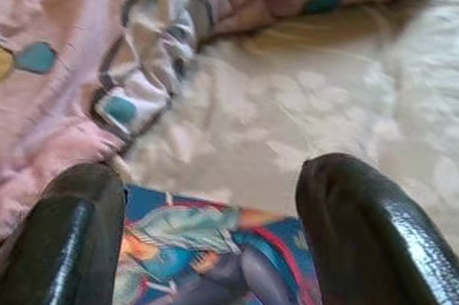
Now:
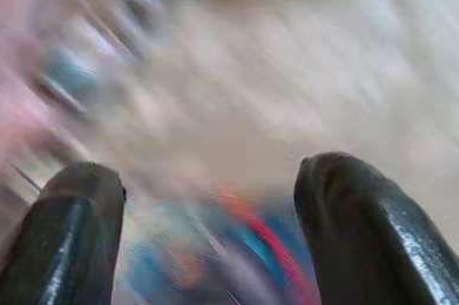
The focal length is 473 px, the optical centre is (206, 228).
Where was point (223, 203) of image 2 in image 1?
[238, 212]
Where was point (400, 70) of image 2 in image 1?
[387, 124]
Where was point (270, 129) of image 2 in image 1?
[278, 160]
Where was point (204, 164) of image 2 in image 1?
[223, 183]
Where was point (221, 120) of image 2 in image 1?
[238, 150]
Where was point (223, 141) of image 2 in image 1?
[239, 166]
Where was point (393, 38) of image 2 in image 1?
[382, 98]
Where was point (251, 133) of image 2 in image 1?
[263, 162]
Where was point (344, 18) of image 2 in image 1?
[343, 79]
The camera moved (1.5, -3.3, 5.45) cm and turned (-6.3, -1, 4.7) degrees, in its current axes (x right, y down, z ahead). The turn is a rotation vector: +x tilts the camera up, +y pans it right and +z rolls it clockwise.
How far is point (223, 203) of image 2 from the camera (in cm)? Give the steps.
Match in image 1: (238, 212)
Lens distortion: small
Without the rotation = (238, 212) rotated by (6.3, 1, -4.7) degrees = (243, 157)
Shift in y = 157 − 203 = -46 px
Pixels from centre = 157 − 228 = -71 px
Depth = (focal length × move down − pixels from centre × move ahead) ÷ shift = (473 × (-3.3) − (-71) × 5.45) ÷ (-46) = (-1560.9 − (-386.95)) ÷ (-46) = -1173.95 ÷ (-46) = 25.5 cm
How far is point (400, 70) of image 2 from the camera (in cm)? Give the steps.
Match in image 1: (387, 124)
Lens distortion: small
Without the rotation = (387, 124) rotated by (6.3, 1, -4.7) degrees = (391, 51)
Shift in y = 51 − 70 = -19 px
Pixels from centre = 51 − 228 = -177 px
Depth = (focal length × move down − pixels from centre × move ahead) ÷ shift = (473 × (-3.3) − (-177) × 5.45) ÷ (-19) = (-1560.9 − (-964.65)) ÷ (-19) = -596.25 ÷ (-19) = 31.4 cm
